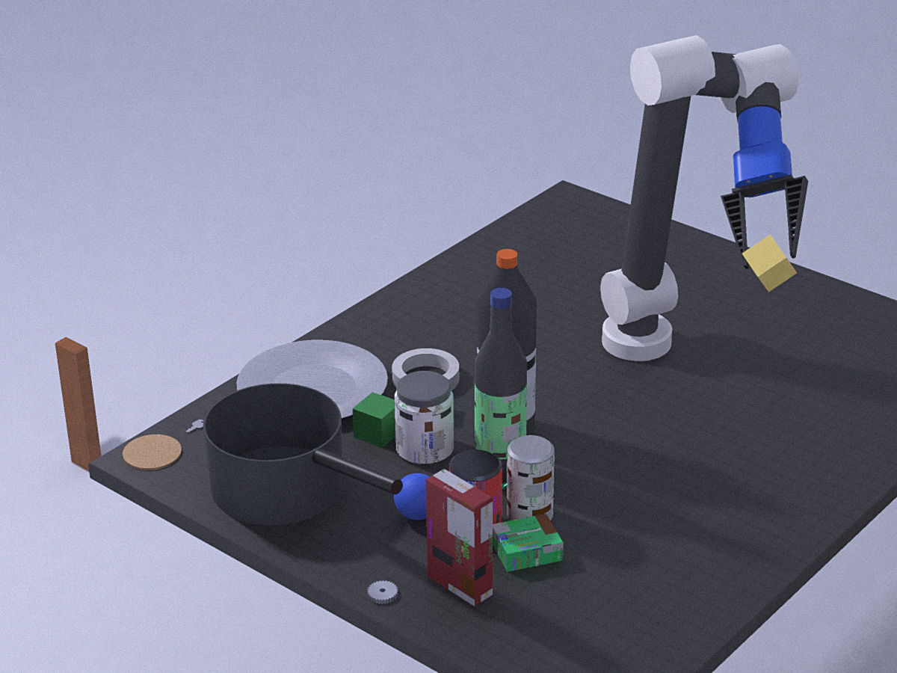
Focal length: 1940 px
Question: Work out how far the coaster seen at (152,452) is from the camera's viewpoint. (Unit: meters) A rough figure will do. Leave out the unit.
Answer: 2.9

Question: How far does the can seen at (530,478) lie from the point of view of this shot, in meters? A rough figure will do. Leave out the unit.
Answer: 2.7

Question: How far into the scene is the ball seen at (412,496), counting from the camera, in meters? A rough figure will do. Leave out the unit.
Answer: 2.7

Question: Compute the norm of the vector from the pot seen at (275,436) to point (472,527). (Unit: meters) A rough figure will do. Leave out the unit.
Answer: 0.5

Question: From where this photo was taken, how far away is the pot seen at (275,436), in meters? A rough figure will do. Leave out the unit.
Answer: 2.9

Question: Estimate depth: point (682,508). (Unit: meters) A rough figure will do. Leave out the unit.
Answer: 2.8

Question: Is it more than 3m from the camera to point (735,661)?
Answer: yes

